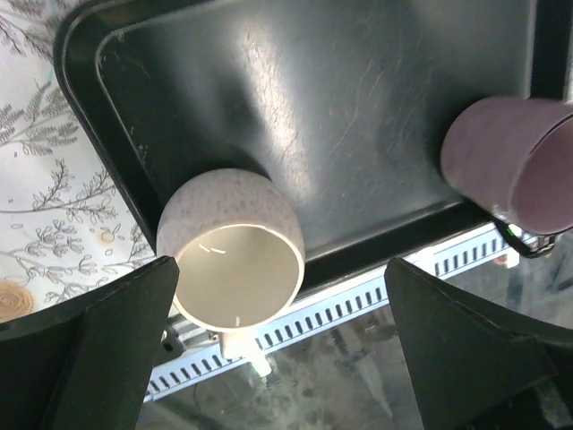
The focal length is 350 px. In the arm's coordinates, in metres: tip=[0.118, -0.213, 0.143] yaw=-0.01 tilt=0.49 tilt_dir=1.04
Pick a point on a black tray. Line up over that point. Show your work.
Black tray: at (358, 107)
Going straight down, the gripper lands at: (259, 218)
Gap right in the picture ≈ 0.093 m
Gap up in the picture ≈ 0.044 m
Picture right, in the arm's axes = (cos(yaw), sin(yaw)) = (cos(-0.01), sin(-0.01)) = (1.000, -0.010)
Picture up, in the arm's axes = (-sin(yaw), cos(yaw)) = (0.010, 1.000)
Move = gap right * picture right + gap up * picture up = 0.093 * (1.000, -0.010) + 0.044 * (0.010, 1.000) = (0.093, 0.043) m
Target = tip + move = (0.118, -0.213) + (0.093, 0.043) = (0.211, -0.170) m
Length of the move = sqrt(0.093^2 + 0.043^2) = 0.102 m
Lined up to begin with (within 0.02 m)? 0.102 >= 0.02, so no
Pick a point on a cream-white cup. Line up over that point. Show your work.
Cream-white cup: at (235, 255)
Going straight down, the gripper lands at: (259, 218)
Gap right in the picture ≈ -0.008 m
Gap up in the picture ≈ -0.060 m
Picture right, in the arm's axes = (cos(yaw), sin(yaw)) = (cos(-0.01), sin(-0.01)) = (1.000, -0.010)
Picture up, in the arm's axes = (-sin(yaw), cos(yaw)) = (0.010, 1.000)
Move = gap right * picture right + gap up * picture up = -0.008 * (1.000, -0.010) + (-0.060) * (0.010, 1.000) = (-0.009, -0.060) m
Target = tip + move = (0.118, -0.213) + (-0.009, -0.060) = (0.109, -0.273) m
Length of the move = sqrt((-0.009)^2 + (-0.060)^2) = 0.061 m
Lined up to begin with (within 0.02 m)? 0.061 >= 0.02, so no
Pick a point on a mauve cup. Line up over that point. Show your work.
Mauve cup: at (501, 161)
Going straight down, the gripper lands at: (259, 218)
Gap right in the picture ≈ 0.165 m
Gap up in the picture ≈ 0.018 m
Picture right, in the arm's axes = (cos(yaw), sin(yaw)) = (cos(-0.01), sin(-0.01)) = (1.000, -0.010)
Picture up, in the arm's axes = (-sin(yaw), cos(yaw)) = (0.010, 1.000)
Move = gap right * picture right + gap up * picture up = 0.165 * (1.000, -0.010) + 0.018 * (0.010, 1.000) = (0.165, 0.016) m
Target = tip + move = (0.118, -0.213) + (0.165, 0.016) = (0.283, -0.197) m
Length of the move = sqrt(0.165^2 + 0.016^2) = 0.166 m
Lined up to begin with (within 0.02 m)? 0.166 >= 0.02, so no
